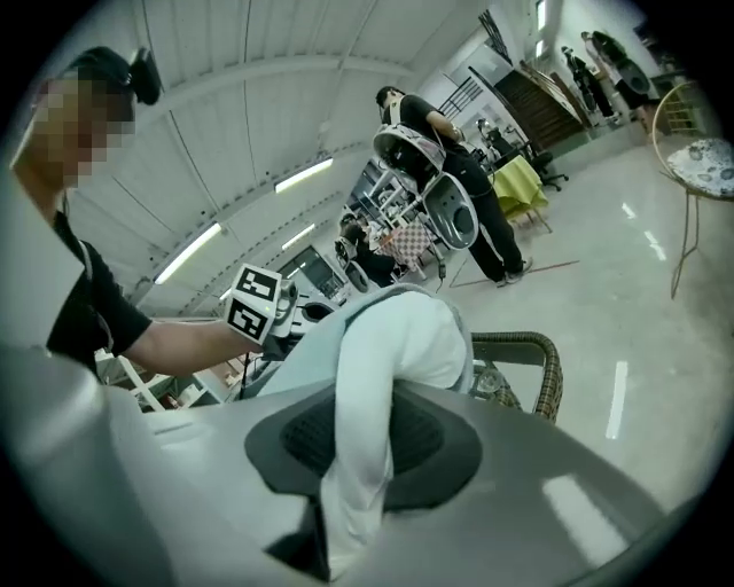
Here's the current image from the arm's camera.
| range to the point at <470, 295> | 143 centimeters |
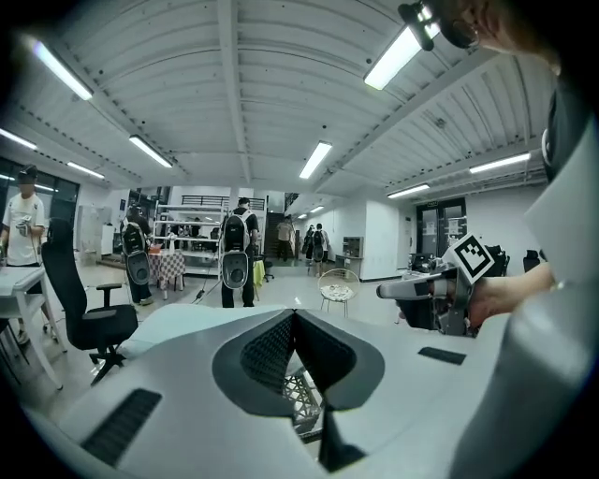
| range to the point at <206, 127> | 176 centimeters |
